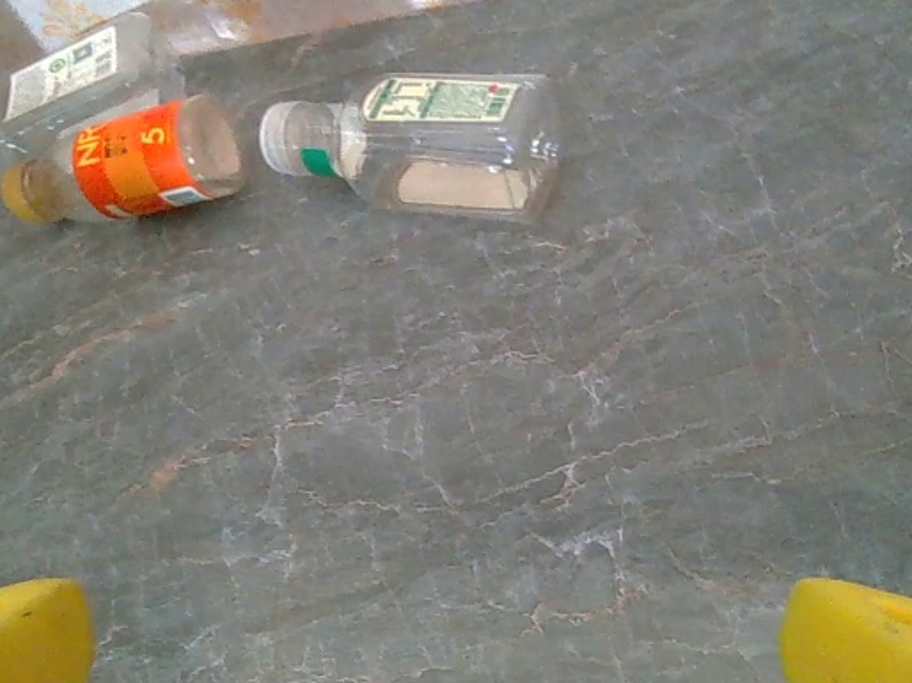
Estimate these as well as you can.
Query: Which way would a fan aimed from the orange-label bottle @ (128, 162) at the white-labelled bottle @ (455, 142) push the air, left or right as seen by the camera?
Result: Right.
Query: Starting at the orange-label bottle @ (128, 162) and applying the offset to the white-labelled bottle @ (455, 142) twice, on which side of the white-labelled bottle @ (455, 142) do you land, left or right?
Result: Right.
